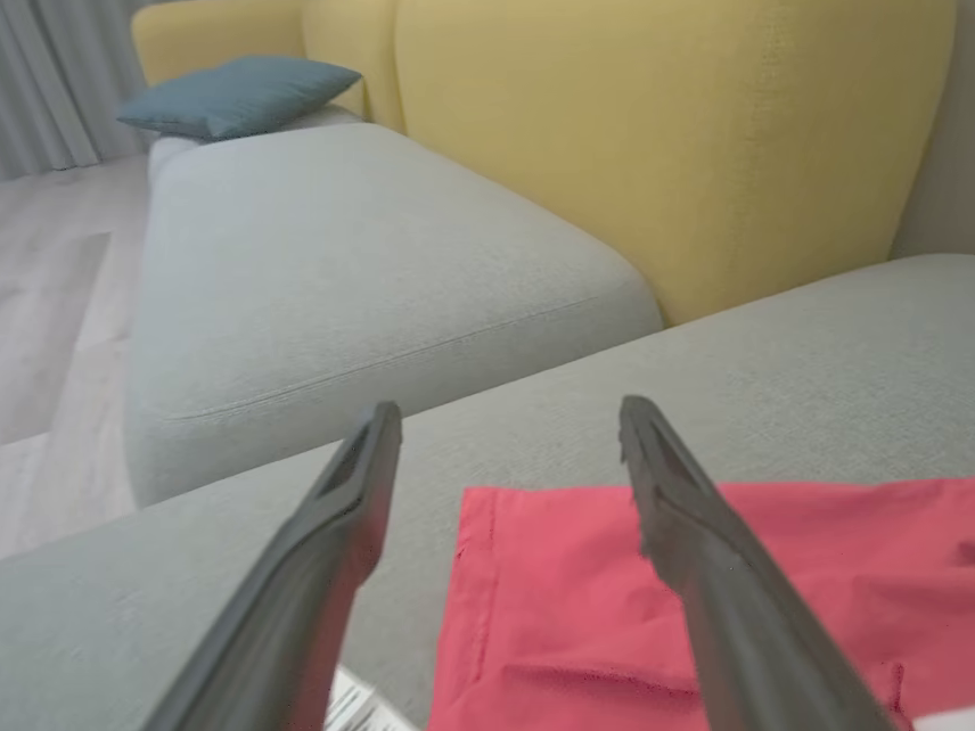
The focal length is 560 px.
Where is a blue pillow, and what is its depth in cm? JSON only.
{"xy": [236, 99], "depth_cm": 134.6}
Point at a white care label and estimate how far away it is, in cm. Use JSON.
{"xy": [352, 711], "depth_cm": 21.3}
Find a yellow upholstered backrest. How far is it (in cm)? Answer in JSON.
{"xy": [681, 79], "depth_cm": 56.9}
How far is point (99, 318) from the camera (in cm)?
137.7
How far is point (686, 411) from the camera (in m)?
0.352
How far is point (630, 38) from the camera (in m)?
0.622
